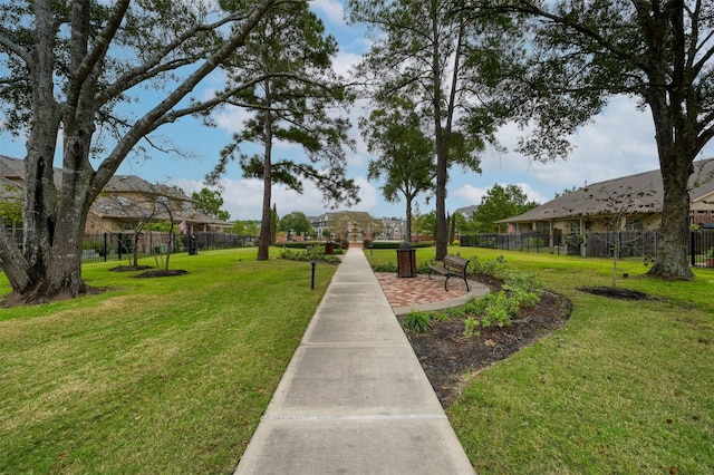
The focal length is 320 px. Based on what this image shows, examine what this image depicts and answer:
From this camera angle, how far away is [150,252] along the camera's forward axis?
2384 cm

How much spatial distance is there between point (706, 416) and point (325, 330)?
13.9 feet

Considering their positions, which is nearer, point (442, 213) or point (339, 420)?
point (339, 420)

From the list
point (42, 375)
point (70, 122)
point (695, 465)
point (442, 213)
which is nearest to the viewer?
point (695, 465)

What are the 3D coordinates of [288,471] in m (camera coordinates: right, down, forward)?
(-0.43, 1.48, 2.04)

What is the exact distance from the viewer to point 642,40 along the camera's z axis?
945cm

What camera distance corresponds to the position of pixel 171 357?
4047 mm

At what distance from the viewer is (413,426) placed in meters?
2.55

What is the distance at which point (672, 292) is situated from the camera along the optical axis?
7812mm

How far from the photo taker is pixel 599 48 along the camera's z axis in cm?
917

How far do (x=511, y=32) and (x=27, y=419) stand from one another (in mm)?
13947

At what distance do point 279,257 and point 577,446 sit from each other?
18.8 m

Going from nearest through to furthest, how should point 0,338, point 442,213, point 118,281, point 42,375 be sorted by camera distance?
point 42,375
point 0,338
point 118,281
point 442,213

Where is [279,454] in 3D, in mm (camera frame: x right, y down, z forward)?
(-532, 1489, 2217)

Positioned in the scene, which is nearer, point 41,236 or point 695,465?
point 695,465

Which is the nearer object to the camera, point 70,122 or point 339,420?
point 339,420

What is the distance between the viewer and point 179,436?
2436mm

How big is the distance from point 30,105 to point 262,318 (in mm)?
11580

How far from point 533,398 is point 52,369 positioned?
520cm

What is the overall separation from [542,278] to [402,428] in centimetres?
1001

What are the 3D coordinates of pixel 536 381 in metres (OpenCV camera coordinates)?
(1.84, 1.49, 3.32)

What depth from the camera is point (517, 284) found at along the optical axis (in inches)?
277

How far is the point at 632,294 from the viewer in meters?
7.50
